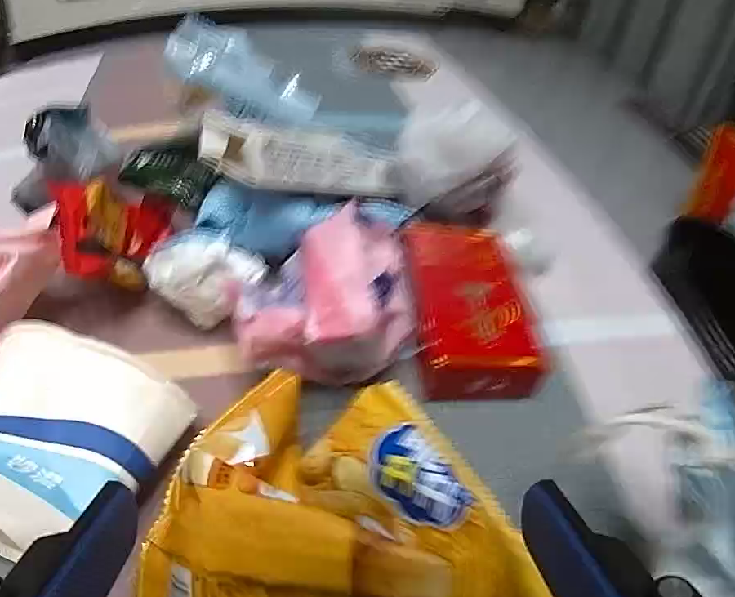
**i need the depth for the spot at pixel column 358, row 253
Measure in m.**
It's about 0.196 m away.

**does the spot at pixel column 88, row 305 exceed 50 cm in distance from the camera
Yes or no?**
No

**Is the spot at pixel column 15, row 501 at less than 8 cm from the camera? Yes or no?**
No

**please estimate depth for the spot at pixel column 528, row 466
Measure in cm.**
Approximately 20.8 cm.

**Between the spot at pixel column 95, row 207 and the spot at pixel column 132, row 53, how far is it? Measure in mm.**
Just about 346 mm.

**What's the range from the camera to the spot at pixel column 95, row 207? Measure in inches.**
Estimated at 7.9 in.

